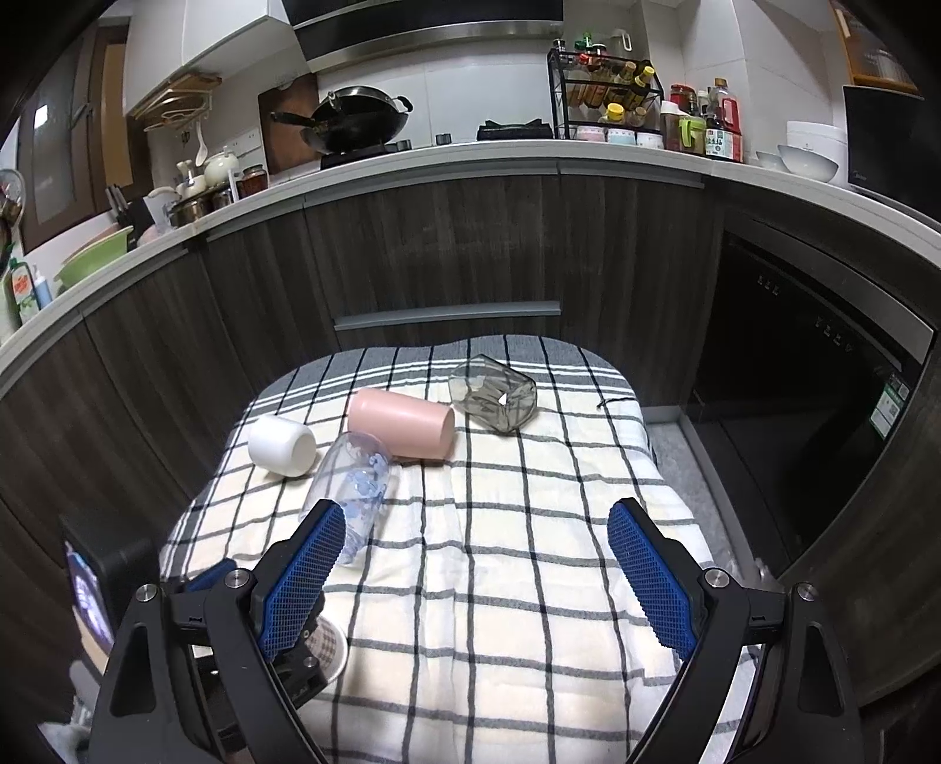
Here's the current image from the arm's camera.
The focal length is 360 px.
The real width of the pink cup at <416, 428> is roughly seven centimetres.
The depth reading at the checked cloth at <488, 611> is twenty-six centimetres.
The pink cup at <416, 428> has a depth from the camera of thirty-seven centimetres.
